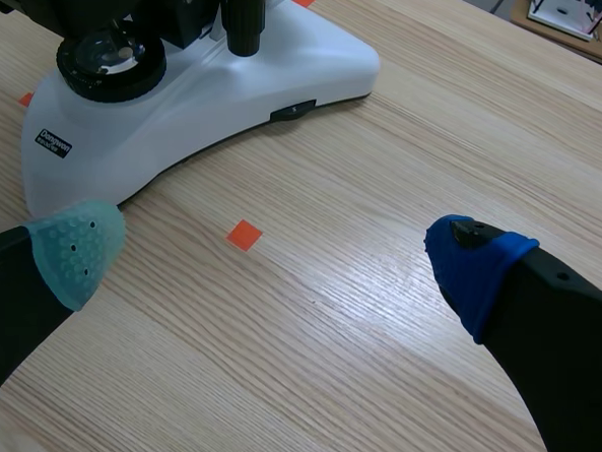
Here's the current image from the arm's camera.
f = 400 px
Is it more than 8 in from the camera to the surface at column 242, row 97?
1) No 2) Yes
2)
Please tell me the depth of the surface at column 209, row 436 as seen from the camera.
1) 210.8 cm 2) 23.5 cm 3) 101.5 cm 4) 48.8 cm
2)
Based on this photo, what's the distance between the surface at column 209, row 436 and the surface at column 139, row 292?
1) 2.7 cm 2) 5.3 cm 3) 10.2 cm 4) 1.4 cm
3)
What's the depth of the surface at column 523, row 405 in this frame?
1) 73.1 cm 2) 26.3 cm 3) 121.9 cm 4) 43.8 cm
2)
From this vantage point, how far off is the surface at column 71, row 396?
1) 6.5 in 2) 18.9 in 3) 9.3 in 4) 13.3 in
3)
